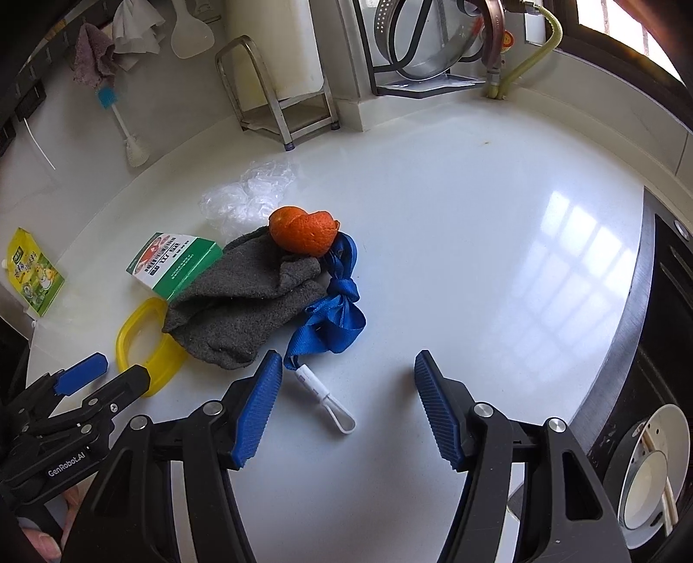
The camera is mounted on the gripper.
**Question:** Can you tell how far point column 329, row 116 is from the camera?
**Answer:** 11.3in

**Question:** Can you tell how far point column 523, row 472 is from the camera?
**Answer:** 3.3in

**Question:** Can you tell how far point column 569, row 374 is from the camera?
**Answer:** 4.0in

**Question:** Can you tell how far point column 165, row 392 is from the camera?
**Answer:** 5.5in

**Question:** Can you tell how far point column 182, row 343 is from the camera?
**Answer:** 4.9in

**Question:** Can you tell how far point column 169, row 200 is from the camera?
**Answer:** 12.0in

